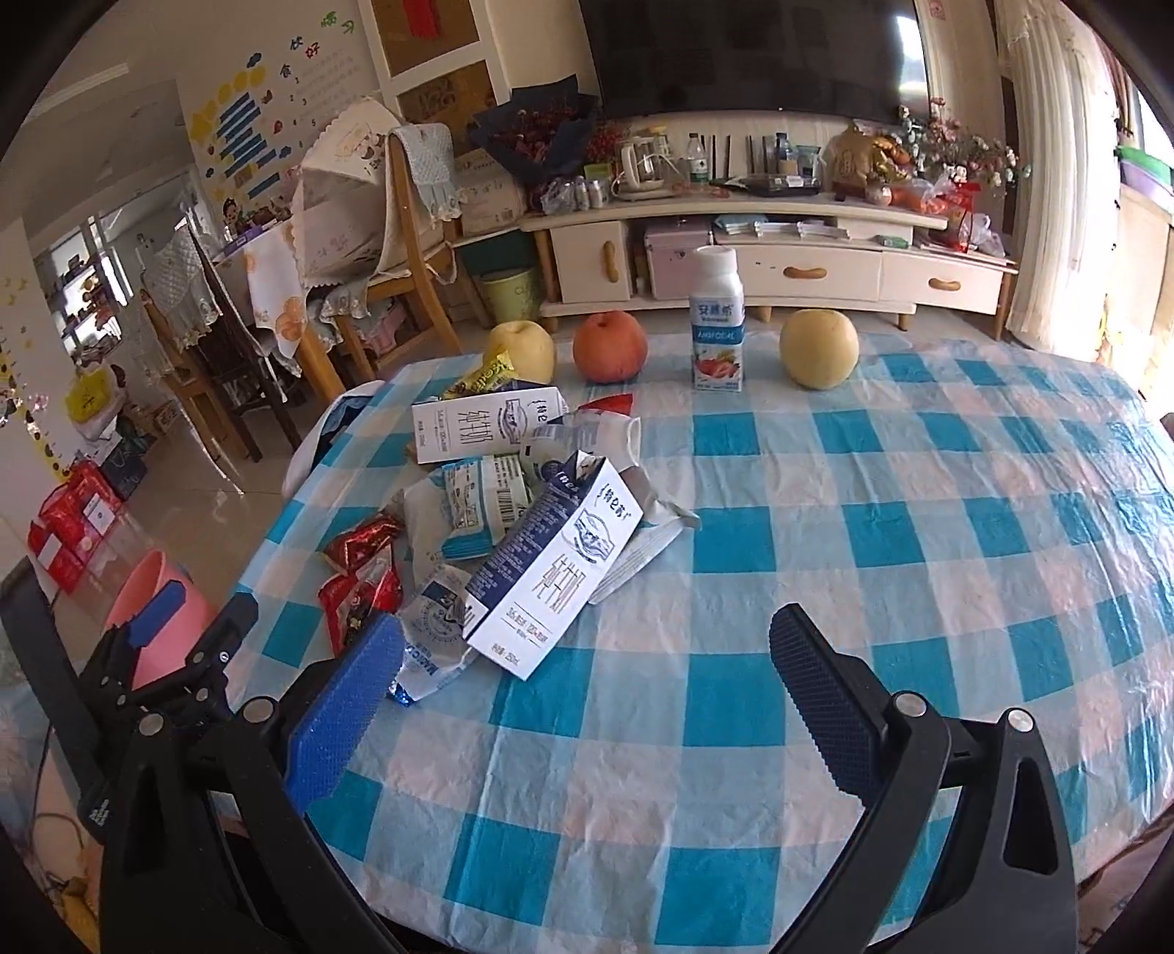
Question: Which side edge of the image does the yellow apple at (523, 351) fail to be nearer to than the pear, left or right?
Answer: right

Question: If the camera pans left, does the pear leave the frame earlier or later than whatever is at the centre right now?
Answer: earlier

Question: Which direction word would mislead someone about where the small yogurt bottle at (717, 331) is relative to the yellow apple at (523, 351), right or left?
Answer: left

